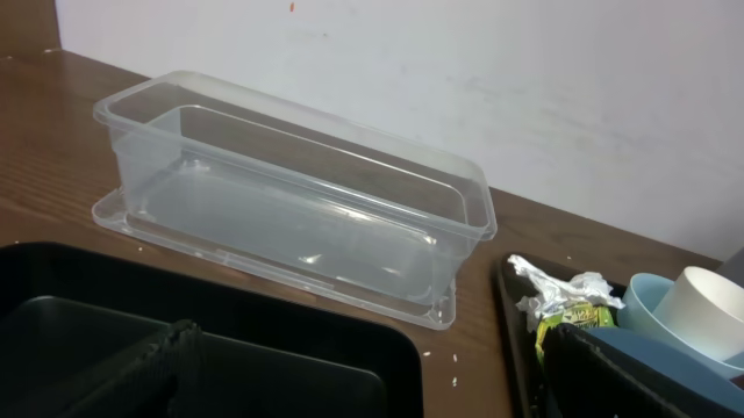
**Report the depth value at the black tray near (306, 361).**
approximately 26.5 centimetres

**Report the depth value at the white cup.**
approximately 33.3 centimetres

**How far apart sideways are the gripper tips and the black tray near (306, 361), and in what direction?**
4.8 centimetres to the left

**how far sideways is the white cup from the tool tip**
29.0 centimetres to the right

